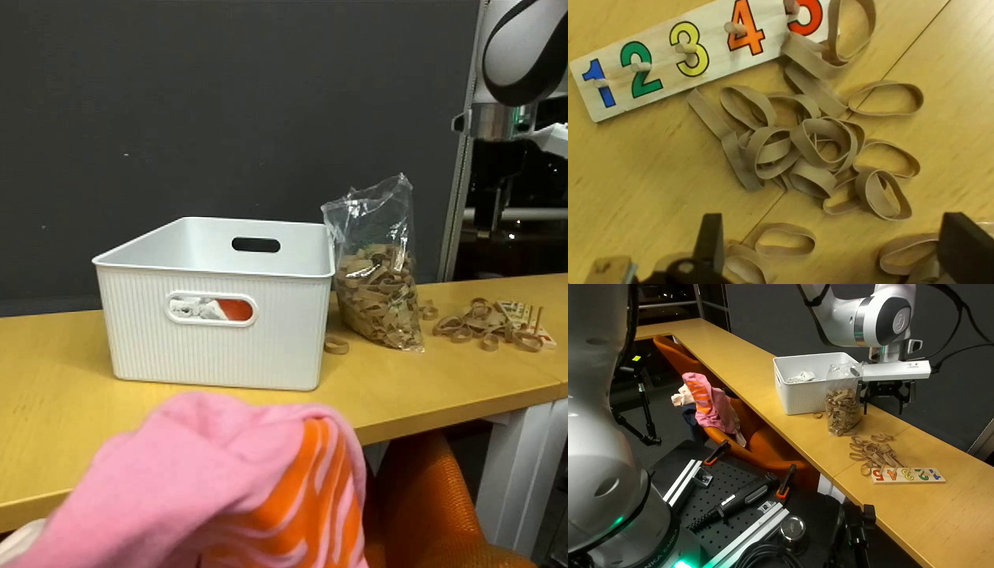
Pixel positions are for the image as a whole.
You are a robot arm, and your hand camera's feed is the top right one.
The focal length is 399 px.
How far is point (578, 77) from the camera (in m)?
0.333
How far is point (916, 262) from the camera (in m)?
0.326
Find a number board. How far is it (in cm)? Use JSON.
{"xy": [662, 66], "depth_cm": 31.5}
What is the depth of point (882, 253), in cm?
32.9
